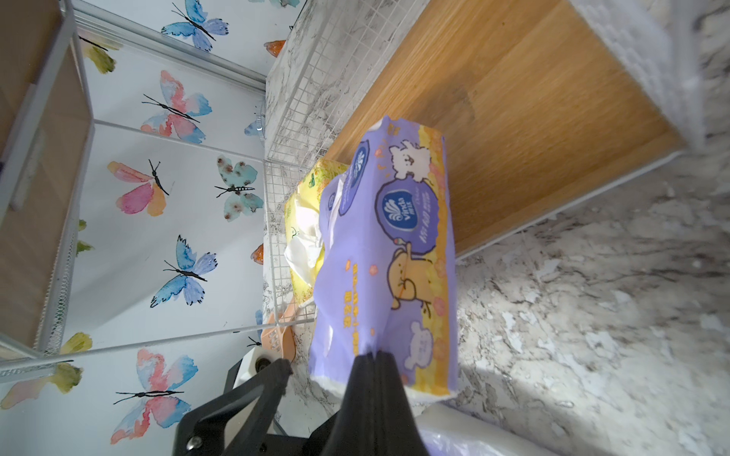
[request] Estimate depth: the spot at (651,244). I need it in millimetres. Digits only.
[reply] 120
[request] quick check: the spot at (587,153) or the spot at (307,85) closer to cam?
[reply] spot at (587,153)
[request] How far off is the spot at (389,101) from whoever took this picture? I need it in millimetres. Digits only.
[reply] 253
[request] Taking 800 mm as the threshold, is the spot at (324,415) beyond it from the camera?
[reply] No
